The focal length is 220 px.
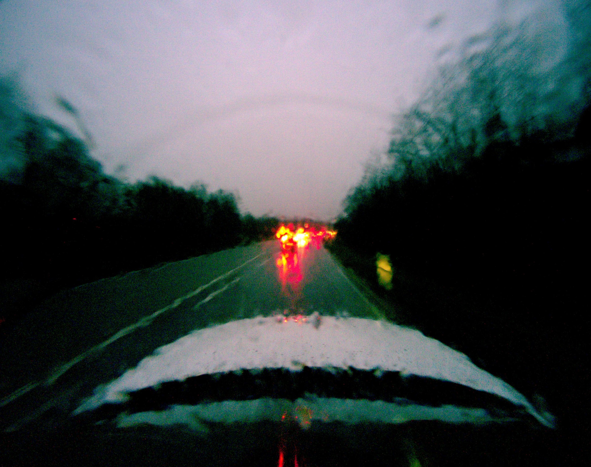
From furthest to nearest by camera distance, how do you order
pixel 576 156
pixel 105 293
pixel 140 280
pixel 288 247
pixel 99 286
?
1. pixel 288 247
2. pixel 576 156
3. pixel 140 280
4. pixel 99 286
5. pixel 105 293

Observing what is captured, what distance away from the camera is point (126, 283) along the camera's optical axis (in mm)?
6792

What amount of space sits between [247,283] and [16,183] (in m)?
16.5

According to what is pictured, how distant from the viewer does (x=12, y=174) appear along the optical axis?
41.2 ft

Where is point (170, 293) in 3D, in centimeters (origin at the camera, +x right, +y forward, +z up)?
(-337, 576, -157)

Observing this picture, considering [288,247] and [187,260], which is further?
[288,247]

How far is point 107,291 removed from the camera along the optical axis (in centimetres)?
599

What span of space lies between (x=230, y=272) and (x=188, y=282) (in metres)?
2.09

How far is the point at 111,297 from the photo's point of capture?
17.7 feet

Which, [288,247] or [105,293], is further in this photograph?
[288,247]

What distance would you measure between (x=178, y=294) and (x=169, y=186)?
67.6 ft

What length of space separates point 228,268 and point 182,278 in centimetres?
233

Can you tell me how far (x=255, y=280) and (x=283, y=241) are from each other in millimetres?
13845

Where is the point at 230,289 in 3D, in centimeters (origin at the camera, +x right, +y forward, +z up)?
(-193, 615, -157)

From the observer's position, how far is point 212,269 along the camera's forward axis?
9628mm

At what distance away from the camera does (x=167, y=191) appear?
22446 millimetres

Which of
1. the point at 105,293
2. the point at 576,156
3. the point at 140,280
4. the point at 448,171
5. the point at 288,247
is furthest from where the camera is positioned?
the point at 288,247

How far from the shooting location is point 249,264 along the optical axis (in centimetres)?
1111

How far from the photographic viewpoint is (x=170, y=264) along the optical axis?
1115 centimetres

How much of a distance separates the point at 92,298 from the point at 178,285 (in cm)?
192

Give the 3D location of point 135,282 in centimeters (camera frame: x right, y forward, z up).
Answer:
(-524, 705, -159)

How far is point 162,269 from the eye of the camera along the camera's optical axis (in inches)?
375

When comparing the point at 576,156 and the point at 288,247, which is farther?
the point at 288,247
